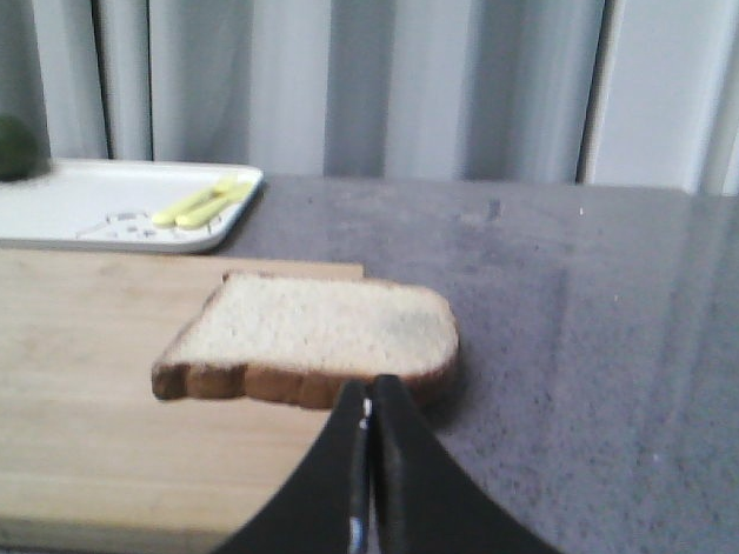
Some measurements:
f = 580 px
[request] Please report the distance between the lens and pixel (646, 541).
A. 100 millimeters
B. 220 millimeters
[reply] B.
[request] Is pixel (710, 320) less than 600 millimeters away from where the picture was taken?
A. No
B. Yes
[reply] B.
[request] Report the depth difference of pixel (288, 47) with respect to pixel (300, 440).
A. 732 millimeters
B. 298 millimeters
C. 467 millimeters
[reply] C.
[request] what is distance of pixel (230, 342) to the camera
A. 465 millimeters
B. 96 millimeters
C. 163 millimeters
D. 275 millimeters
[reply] D.
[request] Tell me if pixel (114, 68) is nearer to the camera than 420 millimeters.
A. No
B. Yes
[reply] A.
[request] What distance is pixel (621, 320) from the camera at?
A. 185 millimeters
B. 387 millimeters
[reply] B.
